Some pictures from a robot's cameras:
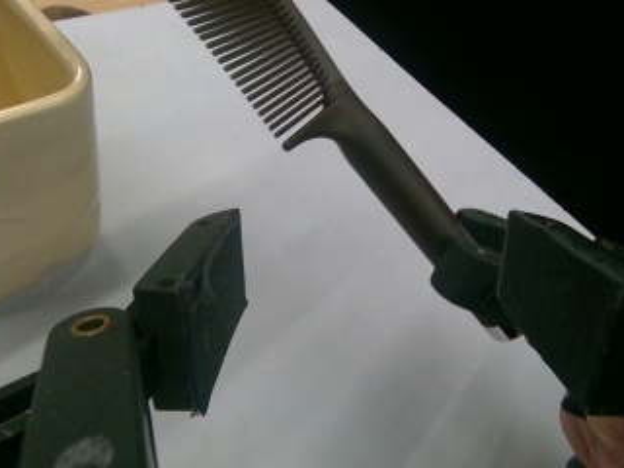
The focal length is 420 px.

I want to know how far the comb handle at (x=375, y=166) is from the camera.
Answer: 14.8 centimeters
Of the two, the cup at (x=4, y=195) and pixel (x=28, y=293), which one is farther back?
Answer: Pixel (x=28, y=293)
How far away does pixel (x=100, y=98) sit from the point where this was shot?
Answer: 28.8 centimeters
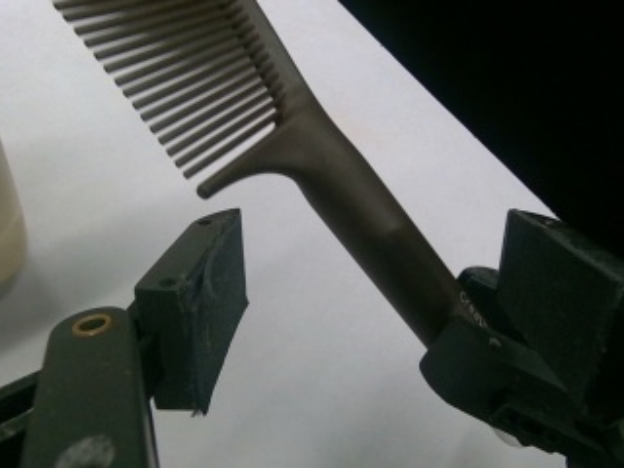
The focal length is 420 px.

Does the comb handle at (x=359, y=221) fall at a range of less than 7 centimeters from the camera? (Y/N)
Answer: N
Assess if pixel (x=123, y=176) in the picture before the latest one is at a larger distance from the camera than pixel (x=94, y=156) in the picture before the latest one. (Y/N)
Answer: Y
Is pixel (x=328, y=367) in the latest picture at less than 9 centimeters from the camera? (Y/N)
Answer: N
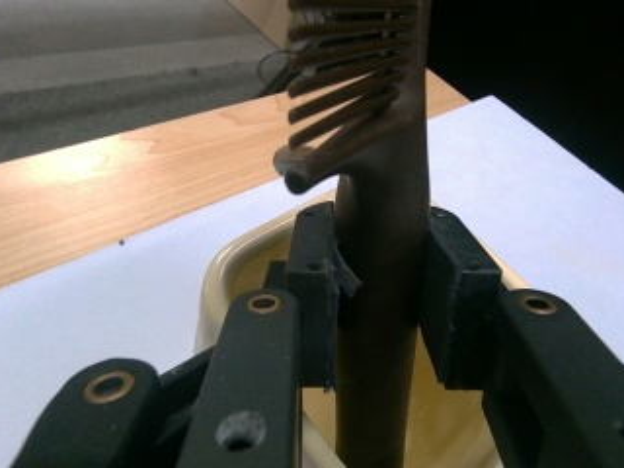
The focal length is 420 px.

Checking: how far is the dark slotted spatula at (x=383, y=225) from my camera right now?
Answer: 8.7 centimeters
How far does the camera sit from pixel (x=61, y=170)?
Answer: 27.1 centimeters
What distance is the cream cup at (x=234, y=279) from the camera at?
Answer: 9.7 centimeters
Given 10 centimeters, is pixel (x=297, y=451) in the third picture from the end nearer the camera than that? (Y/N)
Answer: N
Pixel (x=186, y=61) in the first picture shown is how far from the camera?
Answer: 33.6 centimeters
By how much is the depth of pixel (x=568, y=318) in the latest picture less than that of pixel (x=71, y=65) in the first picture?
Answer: 8.1 centimeters
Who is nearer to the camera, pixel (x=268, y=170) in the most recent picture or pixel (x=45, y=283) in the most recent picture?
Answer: Pixel (x=45, y=283) in the most recent picture
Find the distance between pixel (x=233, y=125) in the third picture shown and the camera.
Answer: 34.3 centimeters
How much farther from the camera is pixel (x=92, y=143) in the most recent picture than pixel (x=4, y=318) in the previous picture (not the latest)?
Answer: 11.1 centimeters
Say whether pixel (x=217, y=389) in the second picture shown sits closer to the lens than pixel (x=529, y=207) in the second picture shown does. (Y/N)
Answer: Y
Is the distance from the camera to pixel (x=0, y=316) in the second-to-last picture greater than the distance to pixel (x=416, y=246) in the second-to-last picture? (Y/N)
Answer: Y
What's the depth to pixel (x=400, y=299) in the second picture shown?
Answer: 11.1 centimeters
